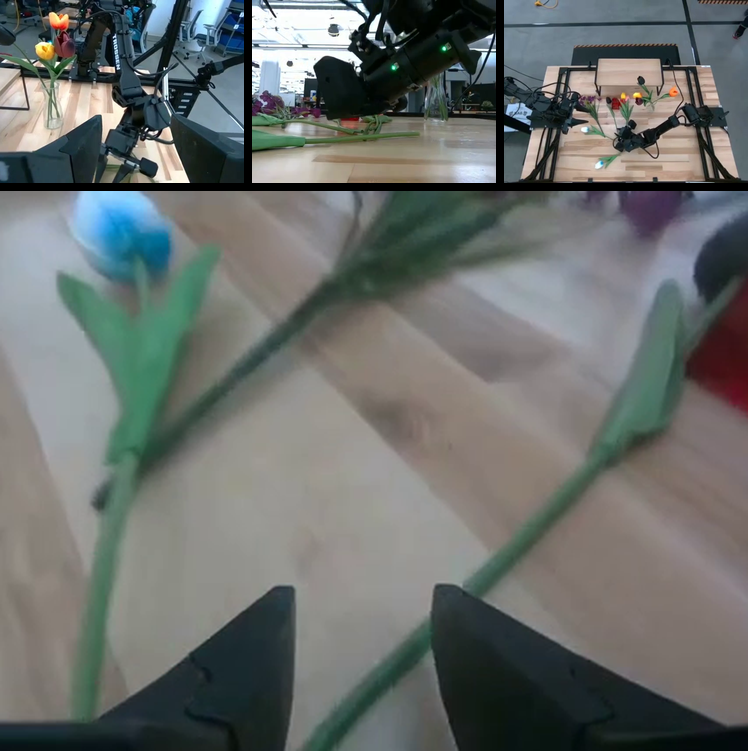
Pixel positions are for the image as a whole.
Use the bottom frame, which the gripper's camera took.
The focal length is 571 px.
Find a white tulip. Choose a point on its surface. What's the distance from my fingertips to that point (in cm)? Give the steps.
Where the fingertips would meet: pixel (365, 605), depth ≈ 10.9 cm
White tulip: pixel (119, 231), depth ≈ 21.0 cm
Ahead = object depth − fingertip depth = 21.0 − 10.9 = 10.1 cm
Right of the fingertips ≈ -8.1 cm
Down from the fingertips ≈ -12.1 cm
Distance = √(ahead² + right² + down²) = √(10.1² + (-8.1)² + (-12.1)²) = 17.7 cm
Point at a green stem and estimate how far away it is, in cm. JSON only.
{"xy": [519, 541], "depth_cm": 13.9}
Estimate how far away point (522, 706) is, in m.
0.070
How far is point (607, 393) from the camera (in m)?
0.178
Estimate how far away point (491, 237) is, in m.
0.253
